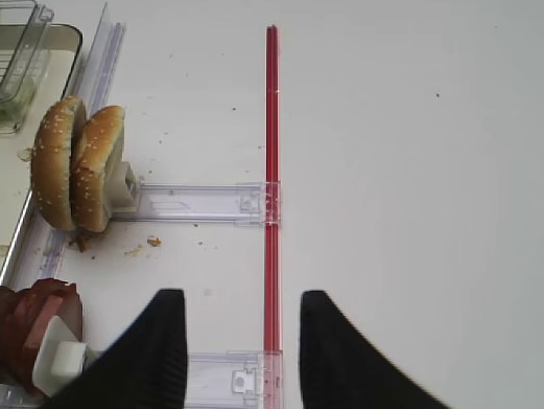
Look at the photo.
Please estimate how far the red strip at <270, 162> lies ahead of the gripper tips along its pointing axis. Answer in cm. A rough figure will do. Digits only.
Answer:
30
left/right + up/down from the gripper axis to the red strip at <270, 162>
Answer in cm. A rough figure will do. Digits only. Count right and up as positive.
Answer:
2, -7
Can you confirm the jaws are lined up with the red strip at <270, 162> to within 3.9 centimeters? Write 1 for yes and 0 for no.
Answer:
0
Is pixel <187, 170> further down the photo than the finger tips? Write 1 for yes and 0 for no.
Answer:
0
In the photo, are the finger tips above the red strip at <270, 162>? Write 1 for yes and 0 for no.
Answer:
0
